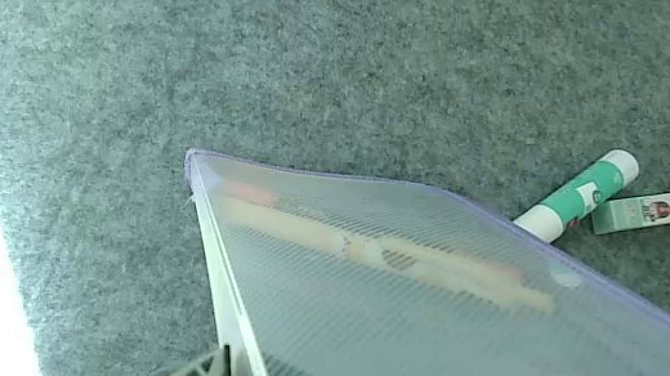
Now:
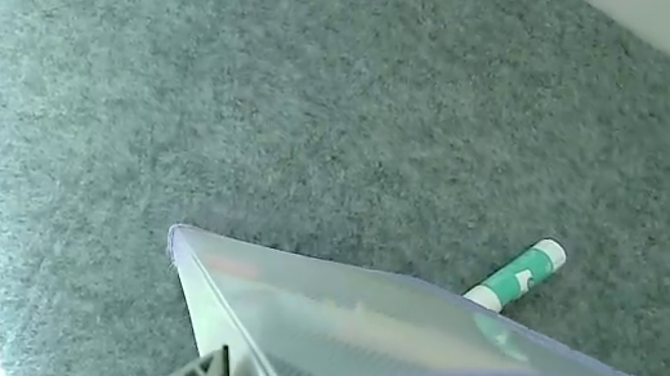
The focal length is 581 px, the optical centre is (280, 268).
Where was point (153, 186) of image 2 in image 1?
[172, 120]
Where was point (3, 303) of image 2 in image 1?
[23, 257]
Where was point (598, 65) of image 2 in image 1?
out of view
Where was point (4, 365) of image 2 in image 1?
[31, 322]
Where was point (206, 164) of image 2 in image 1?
[229, 91]
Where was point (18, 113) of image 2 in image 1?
[19, 49]
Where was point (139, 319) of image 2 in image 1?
[167, 267]
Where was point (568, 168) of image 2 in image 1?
[642, 67]
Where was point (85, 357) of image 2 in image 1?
[113, 310]
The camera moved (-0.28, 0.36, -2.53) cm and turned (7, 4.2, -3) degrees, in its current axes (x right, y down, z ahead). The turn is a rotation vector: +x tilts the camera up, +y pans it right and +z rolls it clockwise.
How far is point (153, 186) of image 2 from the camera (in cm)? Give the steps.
In image 1: (172, 120)
Lens distortion: small
With the camera's turn undone = (172, 120) rotated by (-7, -4.2, 3) degrees = (136, 185)
Parallax in x = 136 - 153 = -17 px
Pixels from centre = 136 - 280 = -144 px
Depth = (focal length * move right - pixels from centre * move ahead) / parallax = (581 * (-0.28) - (-144) * (-2.53)) / (-17) = (-162.68 - 364.32) / (-17) = -527 / (-17) = 31.0 cm
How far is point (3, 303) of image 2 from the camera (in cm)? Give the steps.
In image 1: (23, 257)
Lens distortion: small
With the camera's turn undone = (23, 257) rotated by (-7, -4.2, 3) degrees = (-32, 314)
Parallax in x = -32 - 3 = -35 px
Pixels from centre = -32 - 280 = -312 px
Depth = (focal length * move right - pixels from centre * move ahead) / parallax = (581 * (-0.28) - (-312) * (-2.53)) / (-35) = (-162.68 - 789.36) / (-35) = -952.04 / (-35) = 27.2 cm
